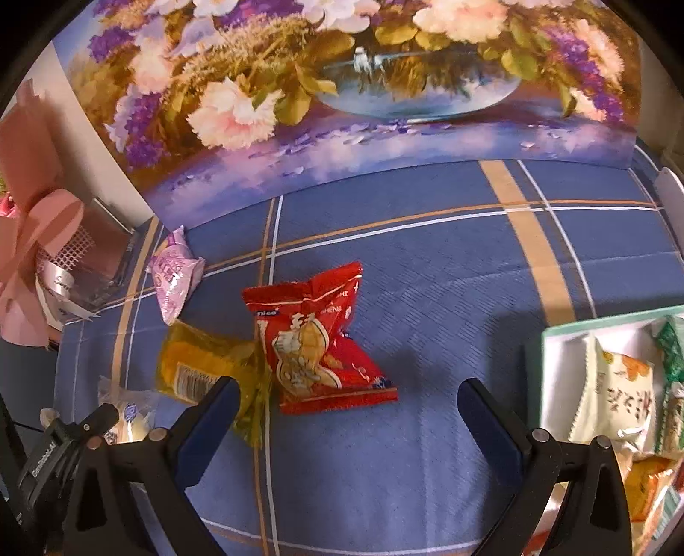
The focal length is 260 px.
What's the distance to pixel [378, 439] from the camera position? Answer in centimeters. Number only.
13.8
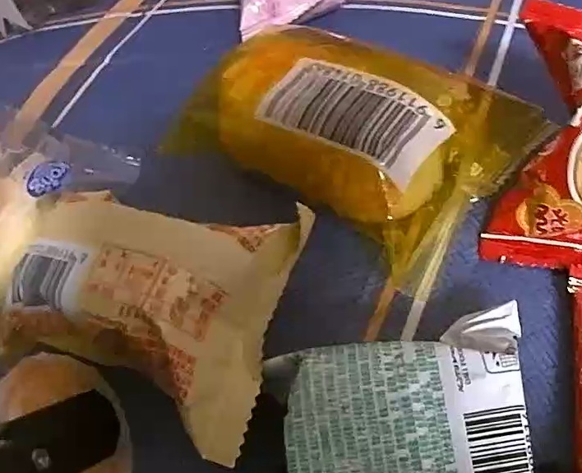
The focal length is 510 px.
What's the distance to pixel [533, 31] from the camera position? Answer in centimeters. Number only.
13.2
